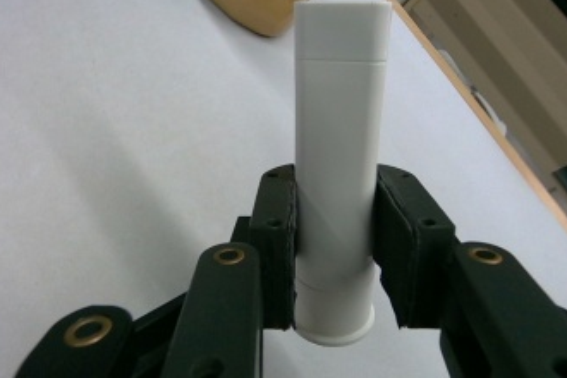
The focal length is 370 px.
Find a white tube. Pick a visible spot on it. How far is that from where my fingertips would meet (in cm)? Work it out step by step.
Where the fingertips would meet: pixel (332, 200), depth ≈ 11.2 cm
White tube: pixel (339, 138), depth ≈ 8.2 cm
Forward = object depth - fingertip depth = 8.2 - 11.2 = -3.0 cm
Right of the fingertips ≈ -0.1 cm
Down from the fingertips ≈ -1.6 cm
Total distance = √(forward² + right² + down²) = √((-3.0)² + (-0.1)² + (-1.6)²) = 3.4 cm
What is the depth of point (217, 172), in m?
0.17
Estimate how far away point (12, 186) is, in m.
0.12
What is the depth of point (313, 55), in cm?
7.6
